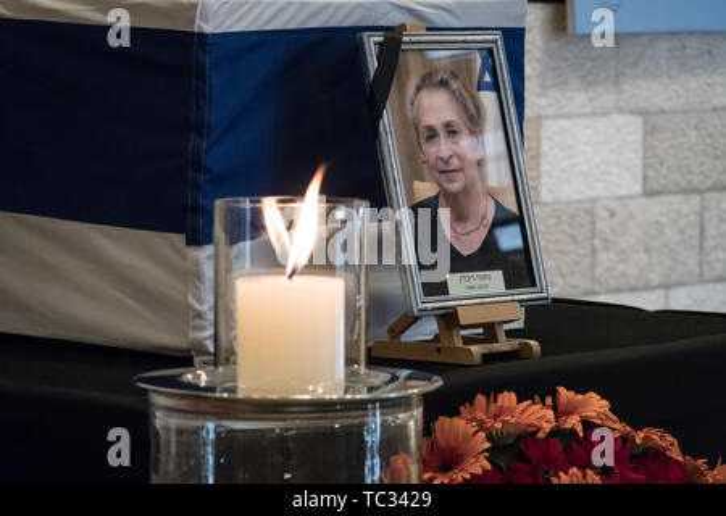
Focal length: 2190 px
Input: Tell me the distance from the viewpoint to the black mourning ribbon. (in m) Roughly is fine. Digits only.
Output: 2.2
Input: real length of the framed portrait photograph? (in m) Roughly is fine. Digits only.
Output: 0.3
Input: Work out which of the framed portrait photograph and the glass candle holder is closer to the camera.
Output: glass candle holder
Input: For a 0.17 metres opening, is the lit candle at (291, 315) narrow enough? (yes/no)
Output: yes
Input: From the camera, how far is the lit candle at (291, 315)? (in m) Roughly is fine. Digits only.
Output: 1.6
